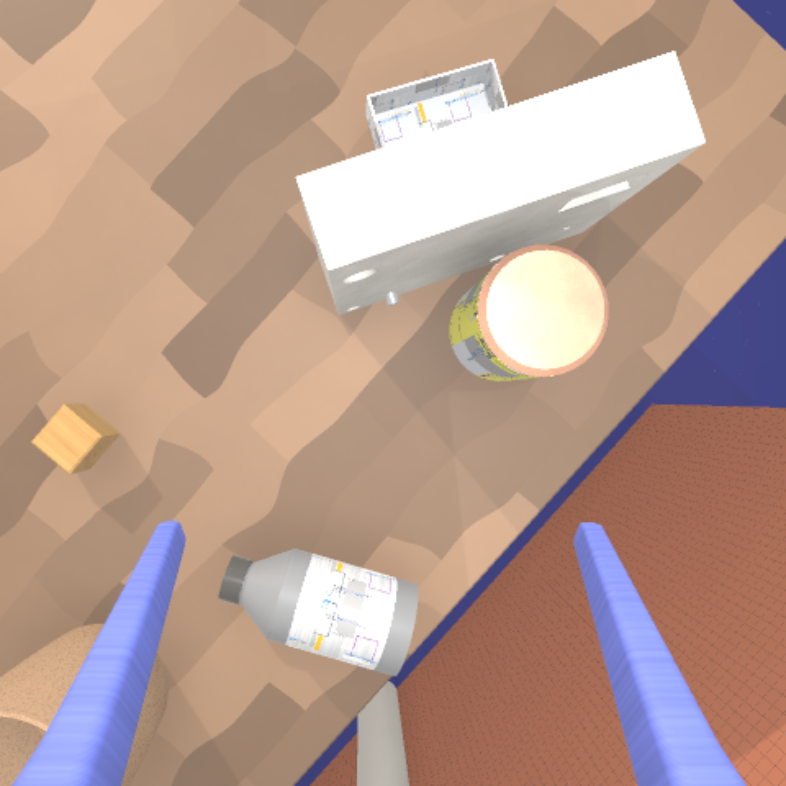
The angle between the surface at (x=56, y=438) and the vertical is 90°.
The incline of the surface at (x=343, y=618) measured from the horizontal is 11°.
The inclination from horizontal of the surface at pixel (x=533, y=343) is 0°.
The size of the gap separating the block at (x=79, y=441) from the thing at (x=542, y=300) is 24.8 cm.
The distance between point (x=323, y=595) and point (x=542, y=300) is 22.5 cm.
